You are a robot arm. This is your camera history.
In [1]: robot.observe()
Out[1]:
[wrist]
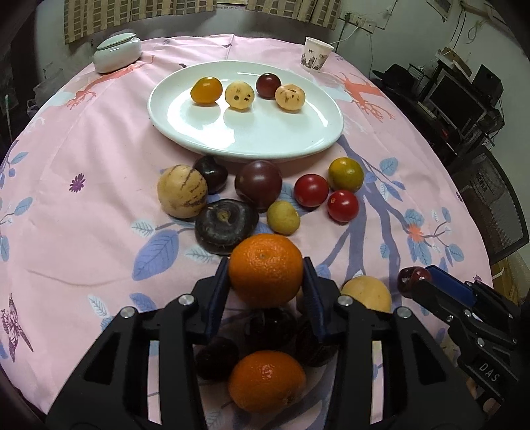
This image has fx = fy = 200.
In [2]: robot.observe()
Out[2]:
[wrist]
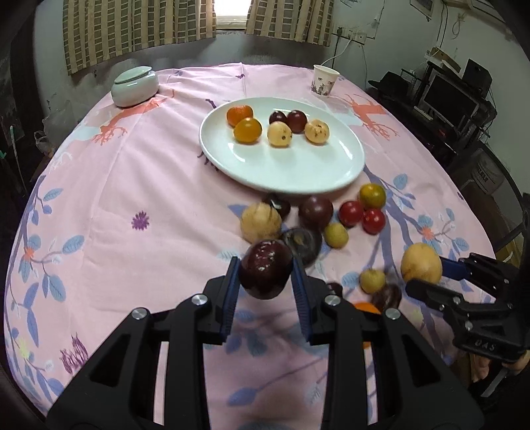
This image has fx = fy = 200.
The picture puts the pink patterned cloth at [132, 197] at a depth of 228mm.
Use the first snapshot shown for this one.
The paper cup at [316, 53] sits 363mm from the camera.
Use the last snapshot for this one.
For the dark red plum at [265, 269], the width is 27mm.
